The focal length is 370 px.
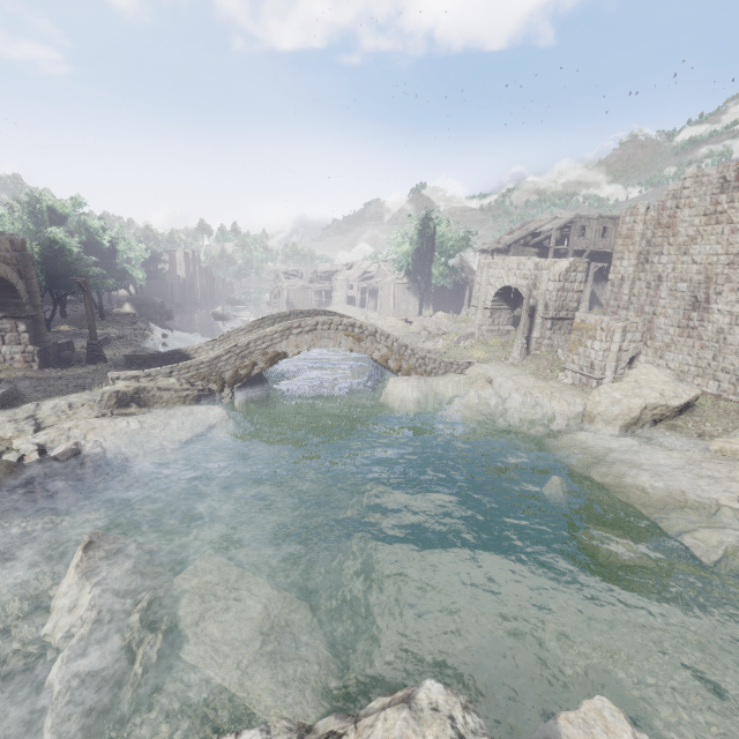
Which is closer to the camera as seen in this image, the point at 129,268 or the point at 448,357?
the point at 448,357

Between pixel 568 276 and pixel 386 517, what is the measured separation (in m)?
20.3

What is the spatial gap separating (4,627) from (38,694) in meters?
1.77

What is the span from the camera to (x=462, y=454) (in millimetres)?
15375

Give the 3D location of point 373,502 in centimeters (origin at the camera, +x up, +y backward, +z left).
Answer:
(-448, -1240, -14)

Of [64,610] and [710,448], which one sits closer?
[64,610]

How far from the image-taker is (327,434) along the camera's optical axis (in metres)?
17.3

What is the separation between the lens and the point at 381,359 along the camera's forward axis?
846 inches

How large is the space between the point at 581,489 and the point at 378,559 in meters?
7.48

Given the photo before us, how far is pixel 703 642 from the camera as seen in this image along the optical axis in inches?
295

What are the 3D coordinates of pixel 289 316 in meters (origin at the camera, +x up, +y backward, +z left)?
(3.20, -22.52, 4.89)

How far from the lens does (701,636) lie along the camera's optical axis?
761 cm

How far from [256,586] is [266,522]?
2662 mm

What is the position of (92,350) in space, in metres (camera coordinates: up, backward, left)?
(1.07, -20.83, 15.59)

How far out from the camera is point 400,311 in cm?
5353

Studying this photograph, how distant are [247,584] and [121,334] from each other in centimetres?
3352

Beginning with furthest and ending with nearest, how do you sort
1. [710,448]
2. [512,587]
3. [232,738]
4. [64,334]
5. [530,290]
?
1. [64,334]
2. [530,290]
3. [710,448]
4. [512,587]
5. [232,738]

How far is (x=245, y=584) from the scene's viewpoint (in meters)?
8.32

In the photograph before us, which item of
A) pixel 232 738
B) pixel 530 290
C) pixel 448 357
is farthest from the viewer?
pixel 448 357

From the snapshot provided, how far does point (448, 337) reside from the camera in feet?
104

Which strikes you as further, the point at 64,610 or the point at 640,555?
the point at 640,555

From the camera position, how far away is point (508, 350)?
85.0 ft

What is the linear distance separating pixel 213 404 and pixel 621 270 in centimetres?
2189
